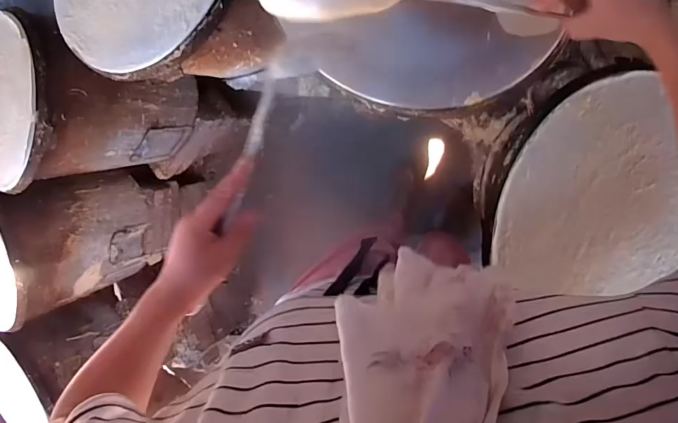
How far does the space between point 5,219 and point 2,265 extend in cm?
10.6

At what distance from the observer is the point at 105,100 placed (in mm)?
755

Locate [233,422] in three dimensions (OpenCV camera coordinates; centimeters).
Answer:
(-5.5, 12.6, 22.6)

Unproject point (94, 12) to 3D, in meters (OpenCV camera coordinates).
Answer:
(-0.368, -0.298, 0.531)

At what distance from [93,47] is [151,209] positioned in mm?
686

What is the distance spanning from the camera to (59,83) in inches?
25.21

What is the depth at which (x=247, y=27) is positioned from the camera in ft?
2.02

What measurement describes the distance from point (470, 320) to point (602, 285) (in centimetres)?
29.5

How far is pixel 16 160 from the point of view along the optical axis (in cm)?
64.0

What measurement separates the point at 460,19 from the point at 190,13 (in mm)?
341

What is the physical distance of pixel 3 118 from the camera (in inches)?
24.62

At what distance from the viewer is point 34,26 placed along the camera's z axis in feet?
2.00

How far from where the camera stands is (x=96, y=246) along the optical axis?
96.5 cm

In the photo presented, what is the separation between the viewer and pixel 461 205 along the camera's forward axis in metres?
1.30

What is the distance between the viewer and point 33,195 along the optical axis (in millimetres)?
784

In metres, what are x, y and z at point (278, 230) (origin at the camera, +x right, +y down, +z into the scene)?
(-0.206, 0.065, 1.478)

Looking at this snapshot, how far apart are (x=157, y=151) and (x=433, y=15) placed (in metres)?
0.81
